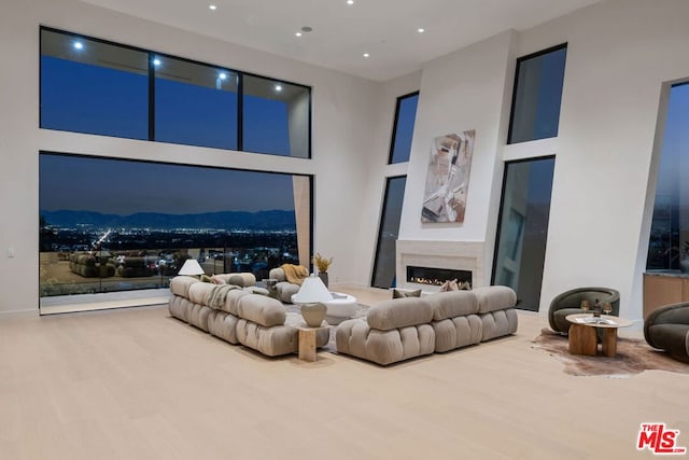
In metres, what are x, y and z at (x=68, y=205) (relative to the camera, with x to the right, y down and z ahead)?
(-5.32, -0.48, 8.98)

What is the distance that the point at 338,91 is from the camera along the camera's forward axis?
37.5 ft

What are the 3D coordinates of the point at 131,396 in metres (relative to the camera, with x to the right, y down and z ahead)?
(-1.83, 1.44, 4.02)

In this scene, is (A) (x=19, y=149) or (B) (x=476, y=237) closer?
(A) (x=19, y=149)

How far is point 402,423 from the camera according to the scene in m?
3.49

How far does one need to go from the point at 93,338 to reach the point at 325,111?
722 centimetres

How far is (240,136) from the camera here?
1005 centimetres

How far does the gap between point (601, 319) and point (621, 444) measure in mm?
2723

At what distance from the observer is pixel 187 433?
3.29 meters

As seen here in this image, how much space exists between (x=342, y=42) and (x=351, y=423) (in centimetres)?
819

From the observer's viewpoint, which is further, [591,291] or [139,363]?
[591,291]

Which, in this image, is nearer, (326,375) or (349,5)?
(326,375)

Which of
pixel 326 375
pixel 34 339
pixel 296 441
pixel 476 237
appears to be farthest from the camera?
pixel 476 237

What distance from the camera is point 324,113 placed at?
1119 cm

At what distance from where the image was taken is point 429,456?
2992 millimetres

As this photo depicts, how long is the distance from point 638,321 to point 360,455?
19.8 ft

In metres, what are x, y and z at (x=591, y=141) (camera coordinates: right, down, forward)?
(4.14, -1.48, 7.82)

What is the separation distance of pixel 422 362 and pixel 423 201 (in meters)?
5.57

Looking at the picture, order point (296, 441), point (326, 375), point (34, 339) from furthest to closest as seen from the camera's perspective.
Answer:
point (34, 339) > point (326, 375) > point (296, 441)

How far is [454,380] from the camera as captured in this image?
4.55 meters

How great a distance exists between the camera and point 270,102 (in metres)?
10.8

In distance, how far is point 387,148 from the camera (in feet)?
38.8

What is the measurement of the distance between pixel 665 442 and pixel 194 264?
7053 mm
